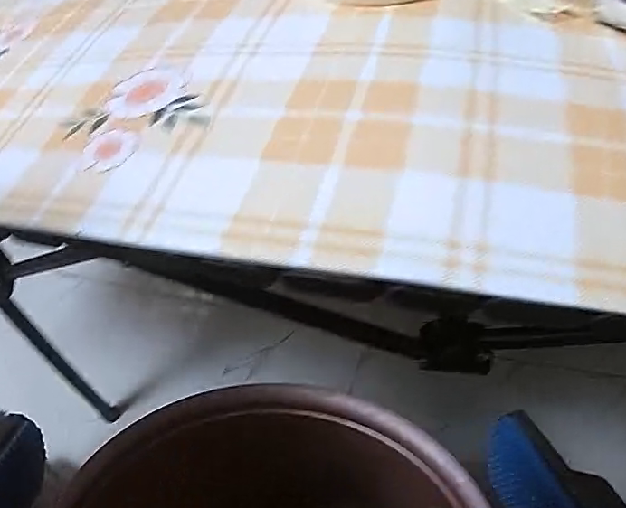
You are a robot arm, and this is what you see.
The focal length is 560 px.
Looking at the spot at pixel 154,364 and the spot at pixel 340,92, what sits nearer the lens is the spot at pixel 340,92.
Looking at the spot at pixel 541,194 and the spot at pixel 583,426, what sits nearer the lens is the spot at pixel 541,194.
Looking at the spot at pixel 502,458 and the spot at pixel 421,173, what sits nearer the lens is the spot at pixel 502,458.
distance from the spot at pixel 154,364 to the spot at pixel 541,194 is roughly 65.4 cm
Relative to the camera, the spot at pixel 402,293 sits at a depth of 15.4 cm.
The 3D distance between the spot at pixel 402,293 and the spot at pixel 583,426 comes to 55.6 cm.
